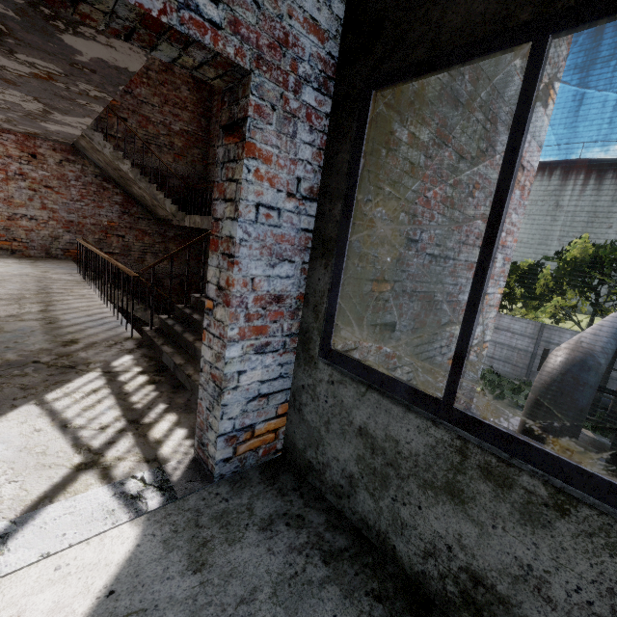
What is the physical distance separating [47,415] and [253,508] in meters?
1.69

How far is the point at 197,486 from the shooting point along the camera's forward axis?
1.81 meters

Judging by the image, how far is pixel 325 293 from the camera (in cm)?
183

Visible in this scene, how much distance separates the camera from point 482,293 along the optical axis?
1.22m

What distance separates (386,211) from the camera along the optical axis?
2.32 m

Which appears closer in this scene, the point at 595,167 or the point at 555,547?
the point at 555,547

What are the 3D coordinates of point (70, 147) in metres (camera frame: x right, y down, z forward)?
(-6.72, -4.54, 8.73)

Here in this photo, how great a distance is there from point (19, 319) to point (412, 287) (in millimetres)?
4837

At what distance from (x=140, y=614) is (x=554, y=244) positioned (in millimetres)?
85170

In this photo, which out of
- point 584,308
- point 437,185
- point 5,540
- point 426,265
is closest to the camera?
point 5,540

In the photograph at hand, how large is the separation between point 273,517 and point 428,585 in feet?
2.64

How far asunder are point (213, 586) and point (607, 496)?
4.99 feet

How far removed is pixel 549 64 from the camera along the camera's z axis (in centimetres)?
375

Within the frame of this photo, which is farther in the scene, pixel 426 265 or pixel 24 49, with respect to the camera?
pixel 24 49

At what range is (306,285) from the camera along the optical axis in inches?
77.0

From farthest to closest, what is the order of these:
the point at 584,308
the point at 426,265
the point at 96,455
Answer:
the point at 584,308, the point at 426,265, the point at 96,455

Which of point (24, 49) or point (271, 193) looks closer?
point (271, 193)

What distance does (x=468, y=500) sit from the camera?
127 cm

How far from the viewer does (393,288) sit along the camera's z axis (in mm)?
2656

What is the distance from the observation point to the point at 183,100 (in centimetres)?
1029

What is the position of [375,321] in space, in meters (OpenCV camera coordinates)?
(0.56, 0.11, 2.59)

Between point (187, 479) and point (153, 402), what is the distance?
97 cm

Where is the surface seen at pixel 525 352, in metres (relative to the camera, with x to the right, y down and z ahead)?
(12.65, 2.55, 17.95)
